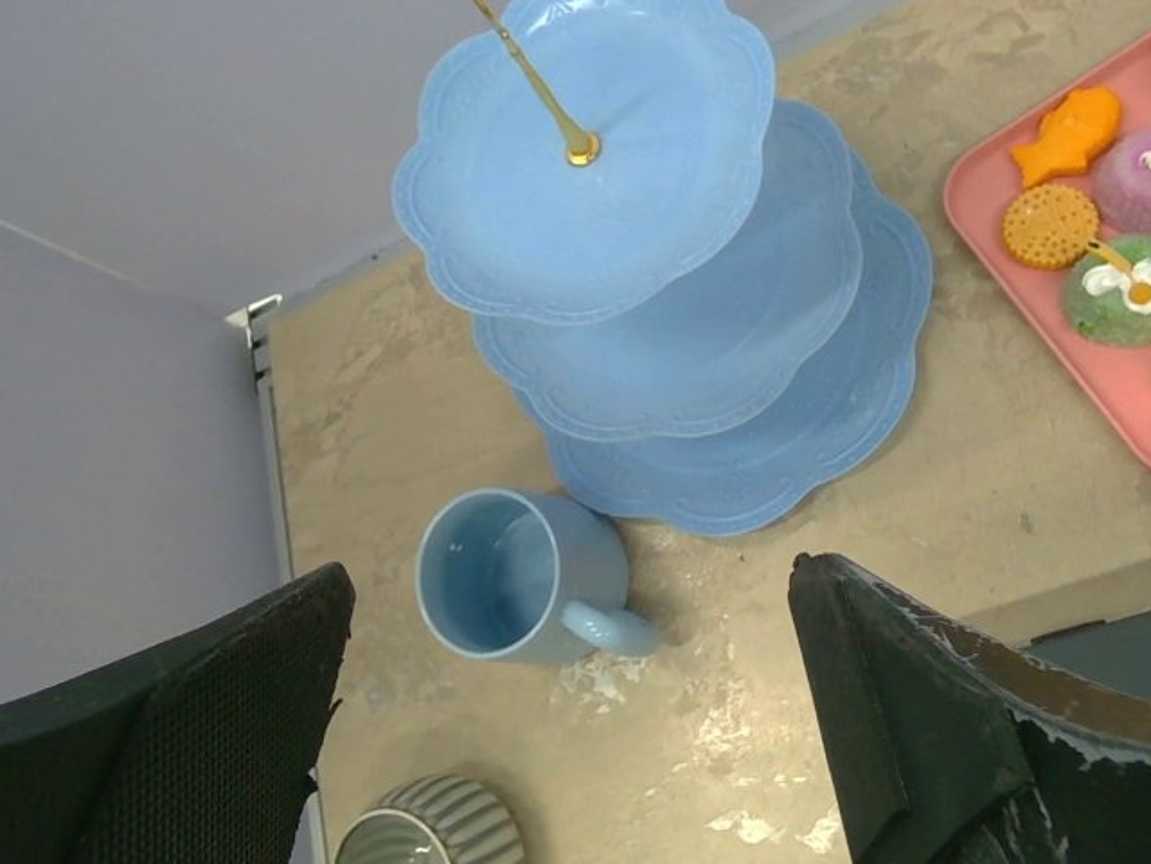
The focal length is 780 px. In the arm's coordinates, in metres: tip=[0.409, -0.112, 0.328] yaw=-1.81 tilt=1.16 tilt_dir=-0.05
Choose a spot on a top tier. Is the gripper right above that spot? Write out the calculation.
Top tier: at (553, 238)
Going straight down, the gripper lands at: (822, 636)
Offset right in the image ≈ -0.062 m
Offset up in the image ≈ 0.140 m
Image right, in the arm's axes = (cos(yaw), sin(yaw)) = (cos(-1.81), sin(-1.81)) = (-0.237, -0.972)
Image up, in the arm's axes = (-sin(yaw), cos(yaw)) = (0.972, -0.237)
Move = offset right × image right + offset up × image up = -0.062 × (-0.237, -0.972) + 0.140 × (0.972, -0.237) = (0.151, 0.027) m
Goal = tip + move = (0.409, -0.112) + (0.151, 0.027) = (0.560, -0.085) m
Length of the move = √(0.151² + 0.027²) = 0.153 m
Lined up (within 0.02 m)? 0.153 ≥ 0.02, so no
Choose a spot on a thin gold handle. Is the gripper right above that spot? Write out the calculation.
Thin gold handle: at (583, 144)
Going straight down, the gripper lands at: (822, 636)
Offset right in the image ≈ -0.048 m
Offset up in the image ≈ 0.176 m
Image right, in the arm's axes = (cos(yaw), sin(yaw)) = (cos(-1.81), sin(-1.81)) = (-0.237, -0.972)
Image up, in the arm's axes = (-sin(yaw), cos(yaw)) = (0.972, -0.237)
Move = offset right × image right + offset up × image up = -0.048 × (-0.237, -0.972) + 0.176 × (0.972, -0.237) = (0.182, 0.005) m
Goal = tip + move = (0.409, -0.112) + (0.182, 0.005) = (0.591, -0.107) m
Length of the move = √(0.182² + 0.005²) = 0.182 m
Lined up (within 0.02 m)? 0.182 ≥ 0.02, so no
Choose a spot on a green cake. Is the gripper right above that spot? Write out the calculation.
Green cake: at (1124, 310)
Going straight down, the gripper lands at: (822, 636)
Offset right in the image ≈ 0.160 m
Offset up in the image ≈ 0.149 m
Image right, in the arm's axes = (cos(yaw), sin(yaw)) = (cos(-1.81), sin(-1.81)) = (-0.237, -0.972)
Image up, in the arm's axes = (-sin(yaw), cos(yaw)) = (0.972, -0.237)
Move = offset right × image right + offset up × image up = 0.160 × (-0.237, -0.972) + 0.149 × (0.972, -0.237) = (0.107, -0.191) m
Goal = tip + move = (0.409, -0.112) + (0.107, -0.191) = (0.516, -0.303) m
Length of the move = √(0.107² + (-0.191)²) = 0.219 m
Lined up (within 0.02 m)? 0.219 ≥ 0.02, so no
